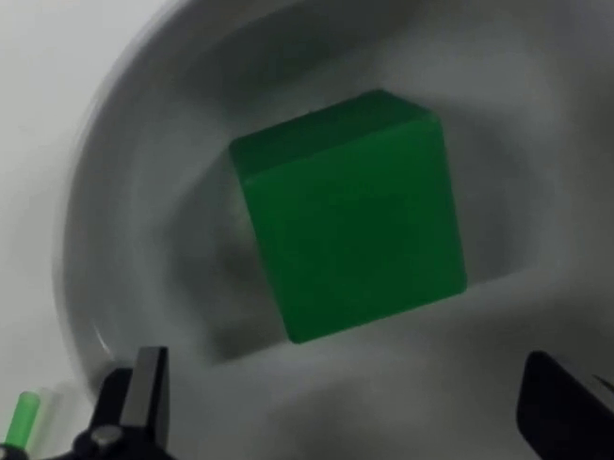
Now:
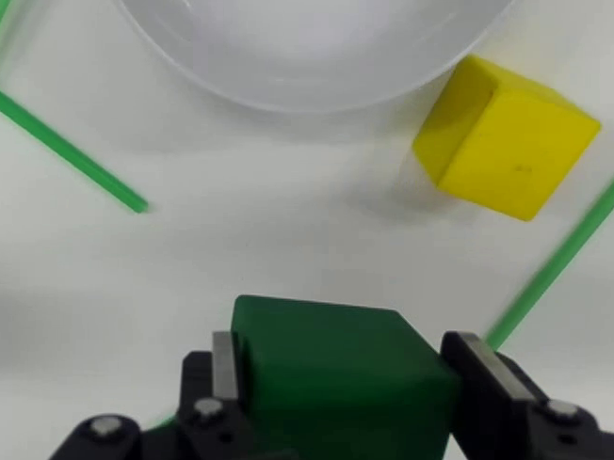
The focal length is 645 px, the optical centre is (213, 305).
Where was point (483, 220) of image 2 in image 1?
out of view
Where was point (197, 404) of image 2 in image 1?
on the gripper
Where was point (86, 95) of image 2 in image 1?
out of view
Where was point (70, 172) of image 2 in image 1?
out of view
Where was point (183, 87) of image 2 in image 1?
hidden
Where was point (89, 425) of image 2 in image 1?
on the gripper
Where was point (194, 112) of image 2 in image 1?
out of view
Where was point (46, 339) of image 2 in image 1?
out of view
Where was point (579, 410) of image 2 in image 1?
on the gripper
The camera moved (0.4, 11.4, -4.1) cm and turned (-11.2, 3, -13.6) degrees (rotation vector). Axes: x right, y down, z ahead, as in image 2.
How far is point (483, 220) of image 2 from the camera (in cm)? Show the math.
Match in image 1: out of view, so can't triangulate
Depth ≈ 34.8 cm
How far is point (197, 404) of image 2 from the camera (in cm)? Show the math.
Match in image 1: it moves with the camera, so can't triangulate
Depth ≈ 12.6 cm
